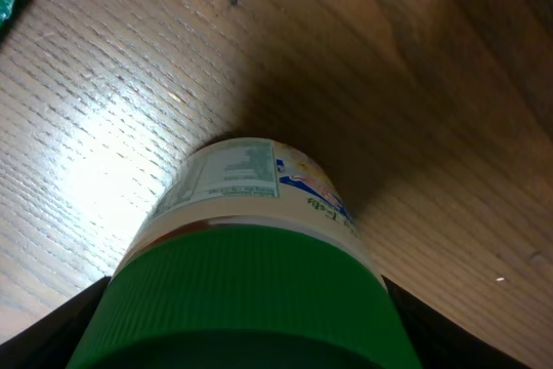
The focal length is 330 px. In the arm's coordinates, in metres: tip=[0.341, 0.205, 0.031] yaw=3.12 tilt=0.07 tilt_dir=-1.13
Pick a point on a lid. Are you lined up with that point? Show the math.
Lid: pixel (237, 283)
Spot straight below the gripper: (239, 232)
Error right in the picture: about 0.001 m
Error up in the picture: about 0.029 m (measured parallel to the ground, though from here the point appears below the landing spot)
Picture right, in the arm's axes = (cos(yaw), sin(yaw)) = (cos(3.12), sin(3.12)) = (-1.000, 0.022)
Picture up, in the arm's axes = (-sin(yaw), cos(yaw)) = (-0.022, -1.000)
Move = error right * picture right + error up * picture up = 0.001 * (-1.000, 0.022) + 0.029 * (-0.022, -1.000) = (-0.002, -0.029) m
Goal = tip + move = (0.341, 0.205) + (-0.002, -0.029) = (0.339, 0.176) m
Distance to move = sqrt((-0.002)^2 + (-0.029)^2) = 0.029 m
Lined up (within 0.02 m)? 0.029 >= 0.02, so no
